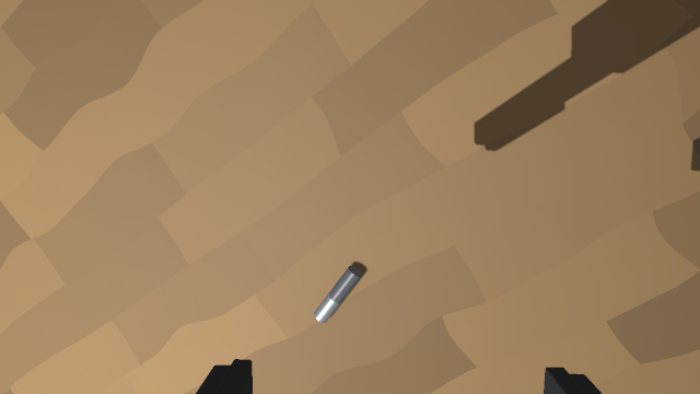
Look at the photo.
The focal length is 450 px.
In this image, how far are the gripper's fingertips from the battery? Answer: Roughly 0.155 m.
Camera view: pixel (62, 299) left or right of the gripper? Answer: Left.
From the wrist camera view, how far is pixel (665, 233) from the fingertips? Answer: Roughly 0.203 m.
